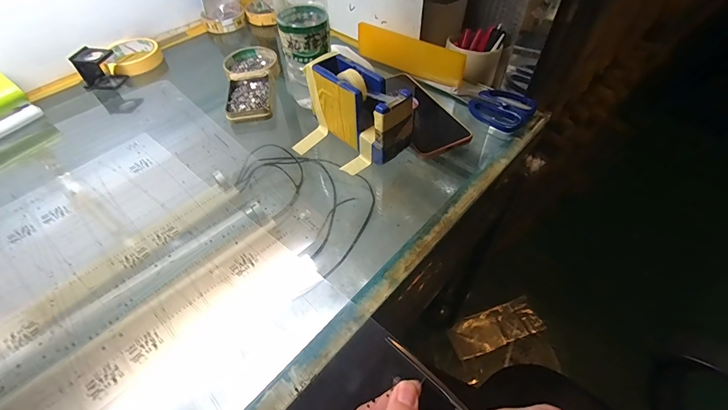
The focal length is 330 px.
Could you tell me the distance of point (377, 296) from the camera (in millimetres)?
297

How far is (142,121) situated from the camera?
0.472 meters

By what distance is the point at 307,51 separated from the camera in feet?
1.313

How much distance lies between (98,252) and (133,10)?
48.6 cm

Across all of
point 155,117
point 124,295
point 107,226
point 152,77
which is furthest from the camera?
point 152,77

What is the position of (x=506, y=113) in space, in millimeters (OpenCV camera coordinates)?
(188, -119, 439)

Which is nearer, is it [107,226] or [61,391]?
[61,391]

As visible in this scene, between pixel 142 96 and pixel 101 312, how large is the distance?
1.466 ft

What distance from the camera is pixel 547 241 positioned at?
110.7cm

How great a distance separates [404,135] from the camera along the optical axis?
1.219ft

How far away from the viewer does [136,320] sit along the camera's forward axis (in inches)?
11.30

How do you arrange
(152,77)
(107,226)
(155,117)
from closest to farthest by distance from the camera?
(107,226) < (155,117) < (152,77)

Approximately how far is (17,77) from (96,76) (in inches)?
4.58

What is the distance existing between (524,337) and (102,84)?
1.207 m

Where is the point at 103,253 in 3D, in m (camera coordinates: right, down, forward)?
(-0.256, 0.048, 0.331)

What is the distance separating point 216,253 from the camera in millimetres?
325

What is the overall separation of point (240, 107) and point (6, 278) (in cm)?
30.3

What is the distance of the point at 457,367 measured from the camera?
3.226 ft

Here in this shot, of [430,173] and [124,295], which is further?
[430,173]

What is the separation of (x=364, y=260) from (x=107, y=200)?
32.8 cm

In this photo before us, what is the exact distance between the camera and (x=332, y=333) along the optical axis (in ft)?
0.909

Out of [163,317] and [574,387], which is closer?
[163,317]

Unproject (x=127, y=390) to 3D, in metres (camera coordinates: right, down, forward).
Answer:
(-0.176, 0.138, 0.251)
